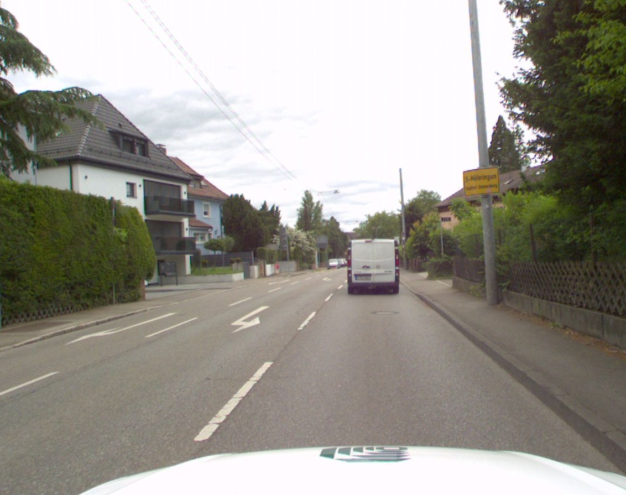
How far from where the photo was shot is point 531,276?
9838 millimetres

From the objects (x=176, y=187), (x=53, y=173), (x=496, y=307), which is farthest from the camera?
(x=176, y=187)

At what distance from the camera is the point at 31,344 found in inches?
463

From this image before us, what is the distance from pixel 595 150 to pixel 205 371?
5.71 m

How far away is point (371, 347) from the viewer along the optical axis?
8.17 m

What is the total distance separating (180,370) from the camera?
709 cm

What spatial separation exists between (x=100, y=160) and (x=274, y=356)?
27830 millimetres

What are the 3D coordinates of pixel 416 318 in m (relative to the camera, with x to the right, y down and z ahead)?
(2.29, 1.52, 11.48)

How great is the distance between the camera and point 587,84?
17.4ft

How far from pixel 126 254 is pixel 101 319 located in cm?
524

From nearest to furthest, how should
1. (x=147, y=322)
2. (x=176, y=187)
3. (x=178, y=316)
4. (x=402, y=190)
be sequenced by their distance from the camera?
(x=147, y=322) < (x=178, y=316) < (x=176, y=187) < (x=402, y=190)

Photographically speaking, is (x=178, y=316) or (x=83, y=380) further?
(x=178, y=316)

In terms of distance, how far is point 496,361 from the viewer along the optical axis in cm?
686

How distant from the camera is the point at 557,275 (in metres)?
8.42

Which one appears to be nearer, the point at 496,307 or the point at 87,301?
the point at 496,307

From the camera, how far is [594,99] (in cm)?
591

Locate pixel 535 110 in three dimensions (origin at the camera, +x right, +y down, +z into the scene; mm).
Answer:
(3708, -2226, 8565)

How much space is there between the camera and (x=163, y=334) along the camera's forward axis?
10.7 m

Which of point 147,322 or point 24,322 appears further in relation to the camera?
point 24,322

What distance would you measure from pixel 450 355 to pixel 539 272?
302cm

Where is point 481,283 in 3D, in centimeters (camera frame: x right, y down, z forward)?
(450, 94, 1384)

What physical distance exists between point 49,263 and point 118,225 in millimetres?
4392

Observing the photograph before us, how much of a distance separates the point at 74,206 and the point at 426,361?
43.5 feet
